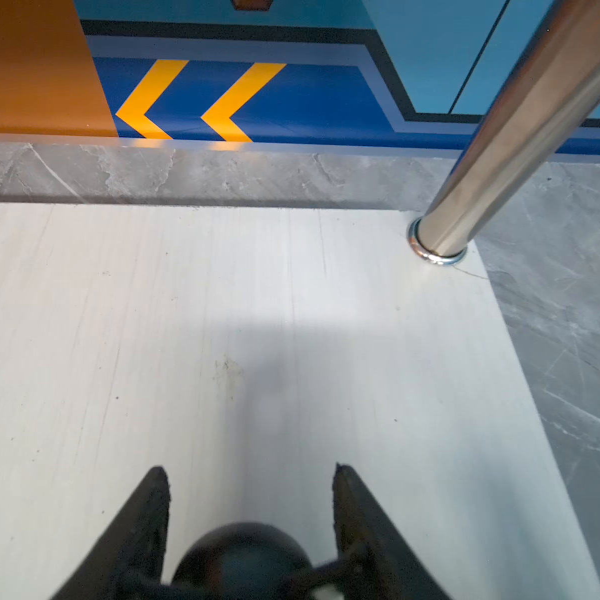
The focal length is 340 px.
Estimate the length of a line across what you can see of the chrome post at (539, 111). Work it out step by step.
True span ≈ 2.8 cm
Edge pixels: (506, 81), (567, 137)
Apparent span = √((567 - 506)² + (137 - 81)²) = 83 px
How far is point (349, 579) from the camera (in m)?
0.080
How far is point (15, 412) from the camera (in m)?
0.137
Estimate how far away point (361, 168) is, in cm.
30.2
